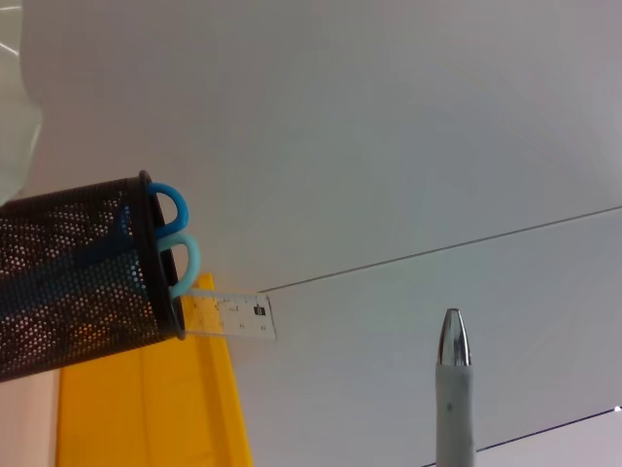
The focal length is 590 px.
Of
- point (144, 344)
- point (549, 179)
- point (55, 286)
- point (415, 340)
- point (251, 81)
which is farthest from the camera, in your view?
point (415, 340)

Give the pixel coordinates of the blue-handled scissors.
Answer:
(176,239)

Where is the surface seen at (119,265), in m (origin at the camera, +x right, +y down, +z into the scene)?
(-0.076, 0.012, 0.244)

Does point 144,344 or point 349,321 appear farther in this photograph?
point 349,321

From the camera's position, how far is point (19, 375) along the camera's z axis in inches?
10.31

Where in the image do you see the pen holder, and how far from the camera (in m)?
(68, 293), 0.243 m

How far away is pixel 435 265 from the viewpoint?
55.5 cm

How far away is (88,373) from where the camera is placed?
427mm

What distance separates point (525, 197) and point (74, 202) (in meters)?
0.405

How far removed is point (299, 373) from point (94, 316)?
1.245 ft

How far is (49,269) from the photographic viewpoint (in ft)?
0.794

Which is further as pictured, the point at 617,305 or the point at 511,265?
the point at 617,305

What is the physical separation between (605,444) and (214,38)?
2.513 ft

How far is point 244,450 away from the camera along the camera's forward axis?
0.358m

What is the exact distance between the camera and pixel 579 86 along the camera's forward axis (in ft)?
1.547

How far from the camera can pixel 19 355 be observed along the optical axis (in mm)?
251

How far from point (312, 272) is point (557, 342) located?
35.5 cm

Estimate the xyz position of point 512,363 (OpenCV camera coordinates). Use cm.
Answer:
(24.5, 14.9, 70.2)

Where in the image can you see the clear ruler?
[228,315]

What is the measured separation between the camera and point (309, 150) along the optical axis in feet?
1.433
